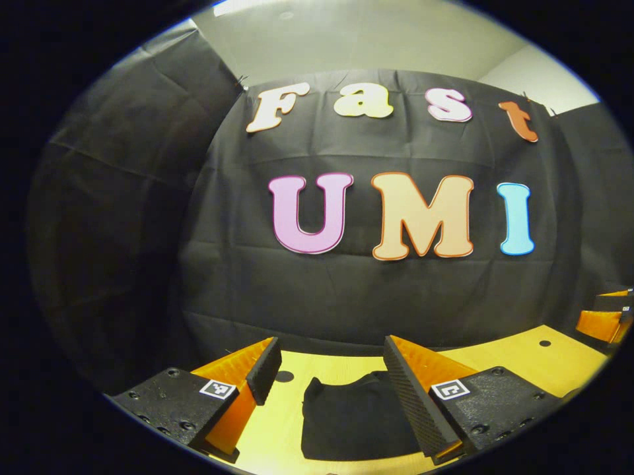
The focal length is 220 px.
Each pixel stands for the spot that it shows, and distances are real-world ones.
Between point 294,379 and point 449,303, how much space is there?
0.508 m

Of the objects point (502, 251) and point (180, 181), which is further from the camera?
point (180, 181)

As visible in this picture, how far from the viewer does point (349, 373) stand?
1.317 feet

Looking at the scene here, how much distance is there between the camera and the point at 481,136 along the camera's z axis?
1.625ft

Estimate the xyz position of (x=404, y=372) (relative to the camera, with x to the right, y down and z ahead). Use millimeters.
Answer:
(43, 80, 80)

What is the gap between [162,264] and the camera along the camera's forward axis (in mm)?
584

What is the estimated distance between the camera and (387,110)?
586 mm

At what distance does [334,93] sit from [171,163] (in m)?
0.676

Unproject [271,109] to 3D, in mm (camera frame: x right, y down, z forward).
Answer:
(-214, -627, 728)

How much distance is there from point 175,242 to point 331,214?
593 mm

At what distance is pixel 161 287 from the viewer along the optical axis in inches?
22.64

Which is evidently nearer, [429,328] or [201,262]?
[429,328]

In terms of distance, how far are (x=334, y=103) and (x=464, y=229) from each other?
0.688m

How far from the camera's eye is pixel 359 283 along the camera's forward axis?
613mm

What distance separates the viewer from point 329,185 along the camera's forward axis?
64.5 centimetres

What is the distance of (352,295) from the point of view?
617 mm

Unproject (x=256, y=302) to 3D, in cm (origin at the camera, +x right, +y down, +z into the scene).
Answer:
(-21.8, 25.9, 68.6)

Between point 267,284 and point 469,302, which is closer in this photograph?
point 469,302

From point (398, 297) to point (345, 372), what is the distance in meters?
0.303

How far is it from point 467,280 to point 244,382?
0.655m

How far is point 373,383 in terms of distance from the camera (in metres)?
0.337
